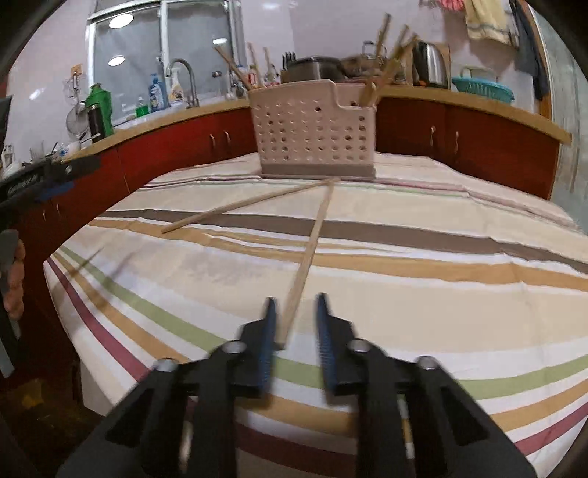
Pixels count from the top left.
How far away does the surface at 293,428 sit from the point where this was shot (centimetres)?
7.4 cm
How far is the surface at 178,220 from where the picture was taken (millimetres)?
257 mm
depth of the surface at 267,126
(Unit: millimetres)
299 mm
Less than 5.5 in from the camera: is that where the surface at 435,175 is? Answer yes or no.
No
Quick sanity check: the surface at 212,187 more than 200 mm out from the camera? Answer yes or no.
Yes
